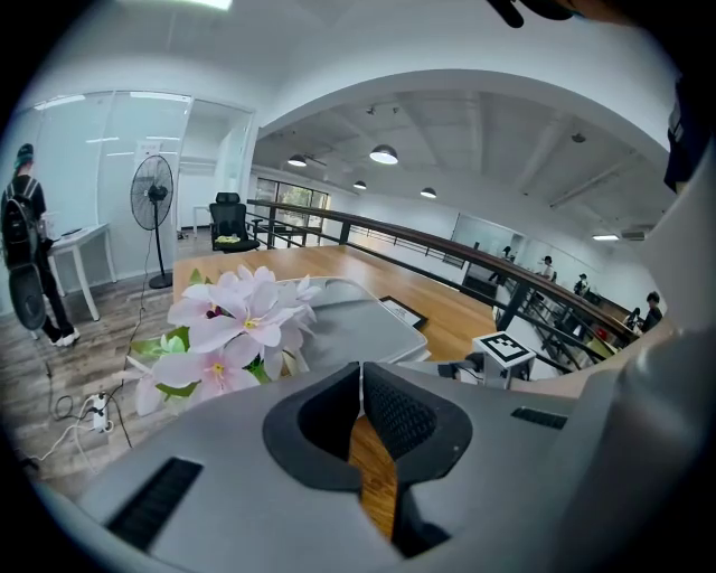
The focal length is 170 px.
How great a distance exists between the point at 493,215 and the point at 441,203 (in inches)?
69.04

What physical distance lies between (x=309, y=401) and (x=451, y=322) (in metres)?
0.568

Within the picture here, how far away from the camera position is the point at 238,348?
0.300 feet

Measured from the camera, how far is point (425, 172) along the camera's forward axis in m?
4.729

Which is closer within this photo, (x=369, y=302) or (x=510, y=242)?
(x=369, y=302)

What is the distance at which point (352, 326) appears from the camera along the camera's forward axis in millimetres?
268

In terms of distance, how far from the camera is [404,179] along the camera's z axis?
199.11 inches

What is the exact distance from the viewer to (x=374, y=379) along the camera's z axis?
92 millimetres

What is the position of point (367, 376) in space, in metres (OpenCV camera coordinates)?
(0.005, 0.057, 0.097)

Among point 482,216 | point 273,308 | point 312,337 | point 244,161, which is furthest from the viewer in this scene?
point 482,216

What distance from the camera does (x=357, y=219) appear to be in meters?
1.256

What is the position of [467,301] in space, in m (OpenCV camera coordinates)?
(0.517, 0.077, 0.732)

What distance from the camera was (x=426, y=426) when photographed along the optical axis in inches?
2.16

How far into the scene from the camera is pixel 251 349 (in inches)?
3.73

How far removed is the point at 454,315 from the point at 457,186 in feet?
18.837

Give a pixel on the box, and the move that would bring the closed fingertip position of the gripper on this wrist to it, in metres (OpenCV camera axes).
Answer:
(358, 330), offset (-0.010, 0.018, 0.150)

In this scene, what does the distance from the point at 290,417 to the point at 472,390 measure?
0.262ft

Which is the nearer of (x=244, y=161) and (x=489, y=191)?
(x=244, y=161)
